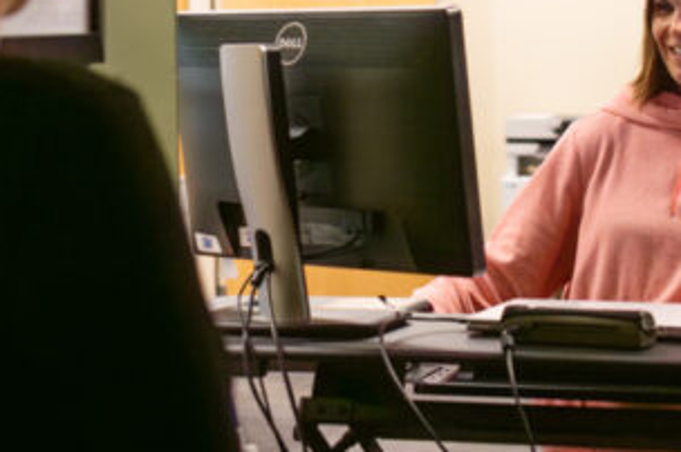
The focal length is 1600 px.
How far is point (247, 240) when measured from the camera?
212 centimetres

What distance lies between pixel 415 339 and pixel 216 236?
0.36 meters

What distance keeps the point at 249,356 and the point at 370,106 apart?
35cm

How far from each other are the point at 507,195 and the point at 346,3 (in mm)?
1173

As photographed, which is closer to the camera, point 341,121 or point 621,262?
point 341,121

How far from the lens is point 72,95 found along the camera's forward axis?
0.80 m

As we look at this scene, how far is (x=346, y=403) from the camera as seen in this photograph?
1.96 m

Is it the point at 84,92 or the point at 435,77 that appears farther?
the point at 435,77

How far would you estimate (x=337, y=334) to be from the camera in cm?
202

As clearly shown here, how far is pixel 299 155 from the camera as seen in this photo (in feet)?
6.82

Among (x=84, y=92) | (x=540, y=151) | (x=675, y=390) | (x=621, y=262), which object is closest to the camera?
(x=84, y=92)

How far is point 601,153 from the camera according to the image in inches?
103

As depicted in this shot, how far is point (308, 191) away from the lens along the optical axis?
2095 mm

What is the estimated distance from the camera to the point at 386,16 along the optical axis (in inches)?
78.5

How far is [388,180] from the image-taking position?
2039 mm

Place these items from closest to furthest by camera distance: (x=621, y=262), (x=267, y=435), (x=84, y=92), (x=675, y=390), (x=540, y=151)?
(x=84, y=92)
(x=675, y=390)
(x=621, y=262)
(x=267, y=435)
(x=540, y=151)

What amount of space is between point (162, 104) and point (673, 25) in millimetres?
1320

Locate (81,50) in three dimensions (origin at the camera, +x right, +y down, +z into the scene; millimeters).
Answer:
(-202, -138, 1261)

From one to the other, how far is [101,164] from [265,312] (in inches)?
49.3

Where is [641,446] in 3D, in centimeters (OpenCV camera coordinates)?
(35, 26, 184)

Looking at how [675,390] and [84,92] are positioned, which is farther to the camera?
[675,390]

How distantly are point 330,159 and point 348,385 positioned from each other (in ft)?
0.97

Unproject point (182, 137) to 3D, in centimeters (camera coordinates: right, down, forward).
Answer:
(-22, -12, 223)
